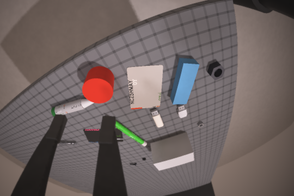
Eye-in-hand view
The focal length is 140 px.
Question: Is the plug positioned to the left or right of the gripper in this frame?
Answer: Right.

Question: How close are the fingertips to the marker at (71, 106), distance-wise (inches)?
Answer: 5.5 inches.

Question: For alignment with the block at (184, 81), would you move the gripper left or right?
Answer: Right.

